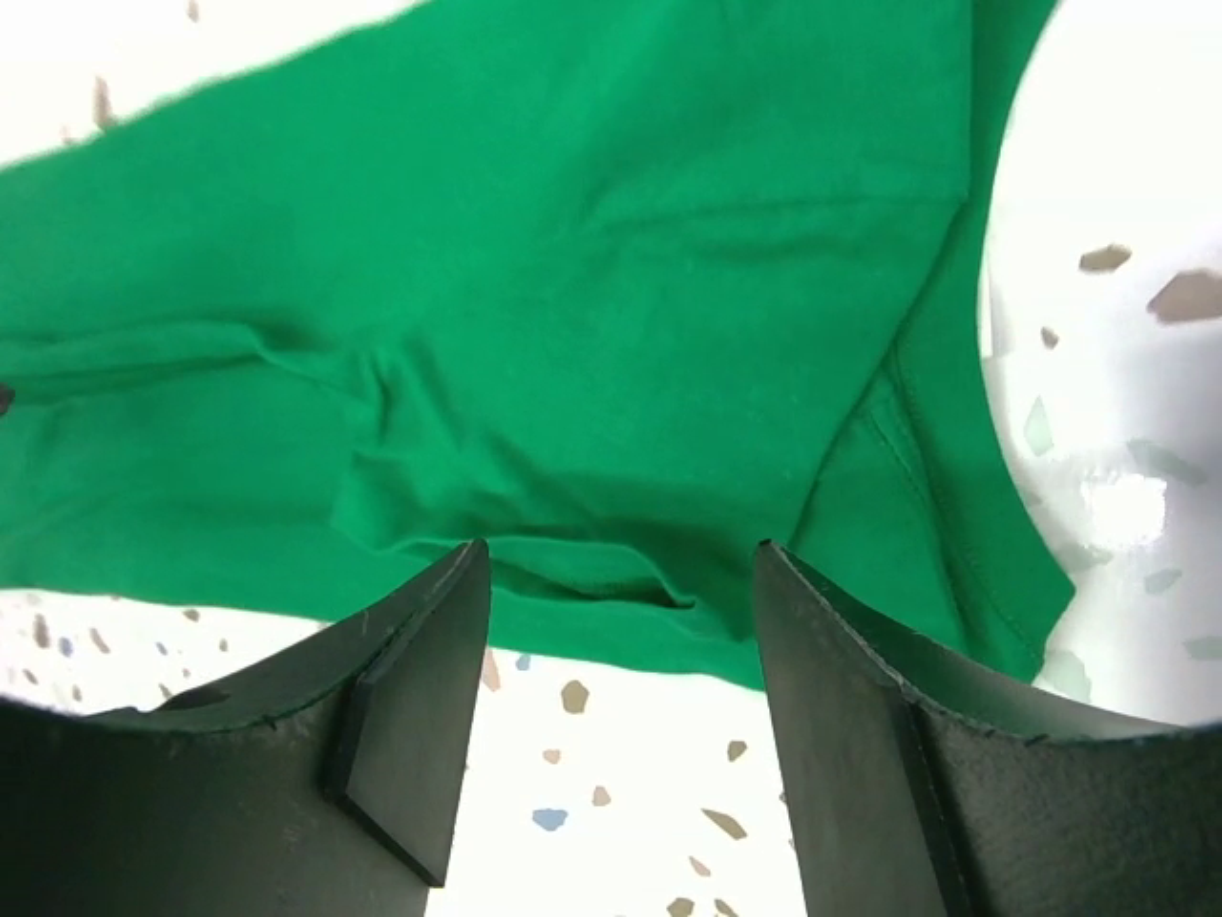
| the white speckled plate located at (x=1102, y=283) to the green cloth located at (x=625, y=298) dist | 0.125 m |
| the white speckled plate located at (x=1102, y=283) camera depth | 0.180 m |
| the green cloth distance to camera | 0.227 m |
